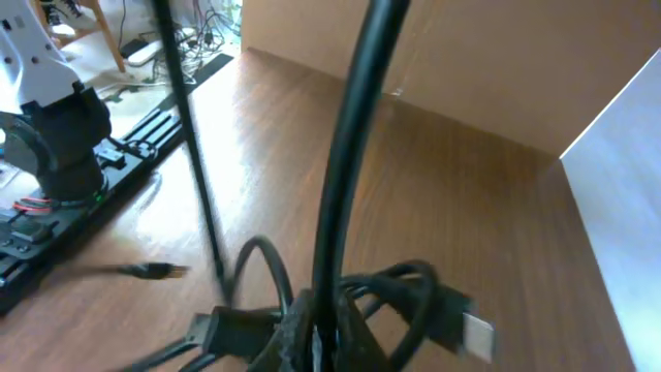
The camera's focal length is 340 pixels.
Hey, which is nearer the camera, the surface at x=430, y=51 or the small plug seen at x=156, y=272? The small plug seen at x=156, y=272
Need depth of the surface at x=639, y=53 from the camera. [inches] 24.8 inches
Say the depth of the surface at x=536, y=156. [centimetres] 78.0 centimetres
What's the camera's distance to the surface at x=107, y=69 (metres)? 1.950 metres
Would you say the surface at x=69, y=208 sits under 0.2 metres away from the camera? No
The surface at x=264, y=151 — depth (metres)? 0.583 metres
